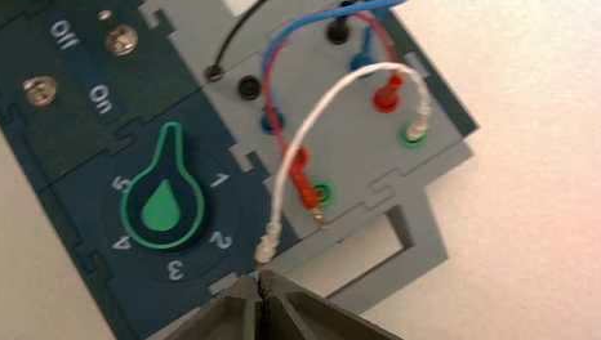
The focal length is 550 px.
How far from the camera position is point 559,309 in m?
0.364

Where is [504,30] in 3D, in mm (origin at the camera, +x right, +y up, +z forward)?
(136, 94, 398)

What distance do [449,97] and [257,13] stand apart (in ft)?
0.366

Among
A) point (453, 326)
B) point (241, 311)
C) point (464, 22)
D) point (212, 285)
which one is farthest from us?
point (464, 22)

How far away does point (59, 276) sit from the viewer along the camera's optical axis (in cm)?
35.8

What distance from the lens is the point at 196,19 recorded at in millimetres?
304

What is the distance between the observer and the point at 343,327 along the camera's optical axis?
101 mm

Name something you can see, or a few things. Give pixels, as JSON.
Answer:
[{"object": "handle", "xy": [388, 253]}]

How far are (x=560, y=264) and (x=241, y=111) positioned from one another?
0.747ft

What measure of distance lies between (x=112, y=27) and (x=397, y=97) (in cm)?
16.1

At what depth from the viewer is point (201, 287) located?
27.6 centimetres

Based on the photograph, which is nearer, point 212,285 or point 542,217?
point 212,285

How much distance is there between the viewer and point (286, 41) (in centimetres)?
30.2

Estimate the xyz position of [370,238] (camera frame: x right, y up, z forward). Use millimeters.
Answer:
(42, -43, 347)

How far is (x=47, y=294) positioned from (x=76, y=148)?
13.0 cm

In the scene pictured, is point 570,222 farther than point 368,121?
Yes

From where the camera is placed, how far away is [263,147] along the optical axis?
0.291 m

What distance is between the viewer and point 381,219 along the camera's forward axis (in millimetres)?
346
